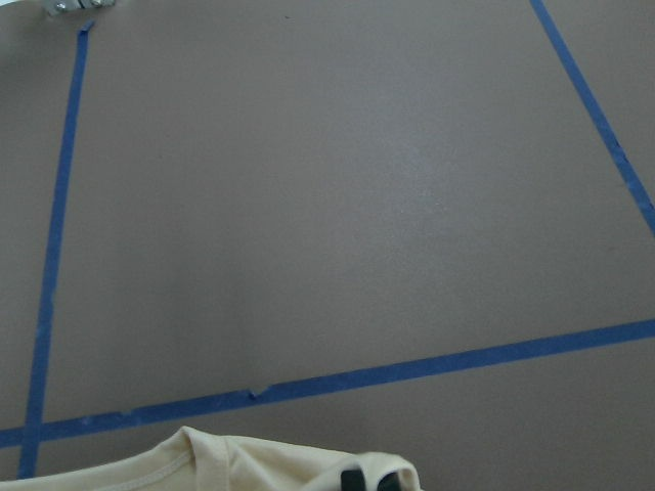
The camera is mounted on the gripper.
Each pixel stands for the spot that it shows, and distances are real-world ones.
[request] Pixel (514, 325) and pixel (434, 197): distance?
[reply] ~9.9 cm
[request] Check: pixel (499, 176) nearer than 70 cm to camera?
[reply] yes
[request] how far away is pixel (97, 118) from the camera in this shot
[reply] It's roughly 38.1 cm from the lens.
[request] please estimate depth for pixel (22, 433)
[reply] Around 27.0 cm.
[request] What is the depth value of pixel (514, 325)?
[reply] About 28.0 cm.
